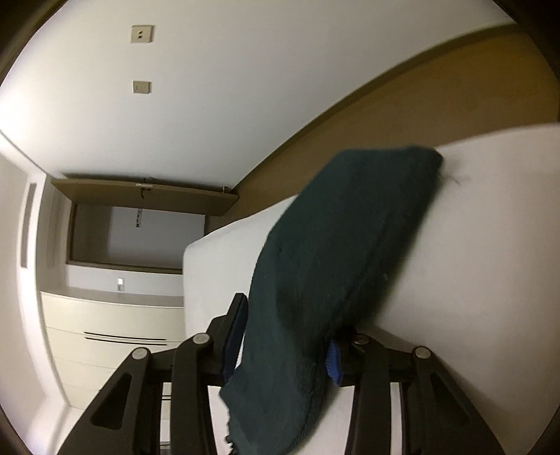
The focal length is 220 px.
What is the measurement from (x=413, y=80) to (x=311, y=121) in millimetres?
644

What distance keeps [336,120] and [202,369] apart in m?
1.151

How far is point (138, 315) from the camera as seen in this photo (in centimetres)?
190.5

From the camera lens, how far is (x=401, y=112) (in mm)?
615

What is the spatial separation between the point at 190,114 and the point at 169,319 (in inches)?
81.46

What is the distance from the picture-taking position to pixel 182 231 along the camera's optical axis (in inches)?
130.87

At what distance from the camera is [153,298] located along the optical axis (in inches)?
93.51

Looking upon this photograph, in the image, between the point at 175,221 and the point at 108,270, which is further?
the point at 175,221

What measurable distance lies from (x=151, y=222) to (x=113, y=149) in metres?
2.261

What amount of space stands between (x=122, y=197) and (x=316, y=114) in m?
2.352

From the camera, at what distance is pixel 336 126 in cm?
94.8

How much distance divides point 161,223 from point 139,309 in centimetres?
174.4

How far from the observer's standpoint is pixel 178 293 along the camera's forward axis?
2659 millimetres

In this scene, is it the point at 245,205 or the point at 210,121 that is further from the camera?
the point at 245,205

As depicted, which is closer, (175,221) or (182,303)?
(182,303)

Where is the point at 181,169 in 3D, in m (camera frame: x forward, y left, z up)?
(1.669, 0.867, 0.637)

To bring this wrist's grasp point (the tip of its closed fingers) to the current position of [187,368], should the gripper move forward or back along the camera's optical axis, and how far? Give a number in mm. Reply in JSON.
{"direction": "back", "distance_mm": 72}

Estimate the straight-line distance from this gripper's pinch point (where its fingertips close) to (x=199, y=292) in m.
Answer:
0.502

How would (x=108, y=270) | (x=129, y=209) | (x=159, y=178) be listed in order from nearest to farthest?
(x=159, y=178) → (x=108, y=270) → (x=129, y=209)

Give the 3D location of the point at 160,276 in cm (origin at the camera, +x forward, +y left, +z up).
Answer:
(261.1, 165.7, -46.4)

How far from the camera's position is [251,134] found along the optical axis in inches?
48.51

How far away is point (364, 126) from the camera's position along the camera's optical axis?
2.586ft

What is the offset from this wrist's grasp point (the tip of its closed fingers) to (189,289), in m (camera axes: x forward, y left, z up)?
(0.707, 0.386, -0.162)

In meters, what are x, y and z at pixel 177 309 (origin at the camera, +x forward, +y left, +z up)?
(2.158, 1.174, -0.759)

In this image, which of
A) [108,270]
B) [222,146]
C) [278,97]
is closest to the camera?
[278,97]

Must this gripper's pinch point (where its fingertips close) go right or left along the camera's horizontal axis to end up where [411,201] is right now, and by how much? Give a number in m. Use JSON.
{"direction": "right", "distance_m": 0.055}

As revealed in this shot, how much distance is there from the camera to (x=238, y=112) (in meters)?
1.005
